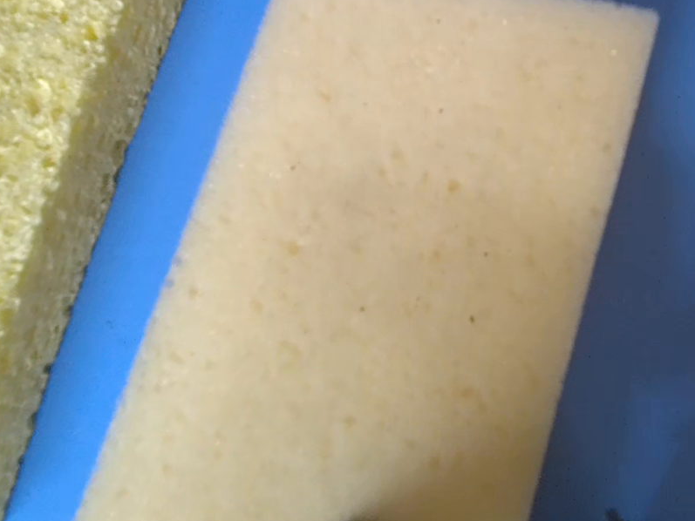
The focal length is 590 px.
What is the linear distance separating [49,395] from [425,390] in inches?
3.39

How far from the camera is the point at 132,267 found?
13.9 cm

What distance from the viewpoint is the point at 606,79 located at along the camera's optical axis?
0.09 m

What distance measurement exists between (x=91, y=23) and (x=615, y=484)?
0.13 meters

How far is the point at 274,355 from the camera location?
0.329 ft

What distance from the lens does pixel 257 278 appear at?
0.339 feet

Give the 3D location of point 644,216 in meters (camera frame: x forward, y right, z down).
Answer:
(0.104, 0.057, -0.008)

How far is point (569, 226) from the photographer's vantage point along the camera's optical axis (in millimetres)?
88

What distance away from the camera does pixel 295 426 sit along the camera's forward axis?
9.7 cm

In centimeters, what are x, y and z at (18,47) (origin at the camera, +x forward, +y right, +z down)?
(13.8, -6.5, -4.2)

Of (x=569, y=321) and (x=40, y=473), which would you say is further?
(x=40, y=473)

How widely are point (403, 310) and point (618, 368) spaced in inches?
1.68

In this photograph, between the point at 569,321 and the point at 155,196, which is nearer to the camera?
the point at 569,321

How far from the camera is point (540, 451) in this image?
0.279 feet

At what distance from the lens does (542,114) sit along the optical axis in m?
0.09

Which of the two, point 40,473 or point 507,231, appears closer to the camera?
point 507,231

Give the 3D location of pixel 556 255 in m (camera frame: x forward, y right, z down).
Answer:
(0.088, 0.033, -0.001)

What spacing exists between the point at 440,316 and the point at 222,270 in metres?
0.04

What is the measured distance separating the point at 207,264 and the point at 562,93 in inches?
2.56

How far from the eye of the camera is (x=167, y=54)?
0.15 metres
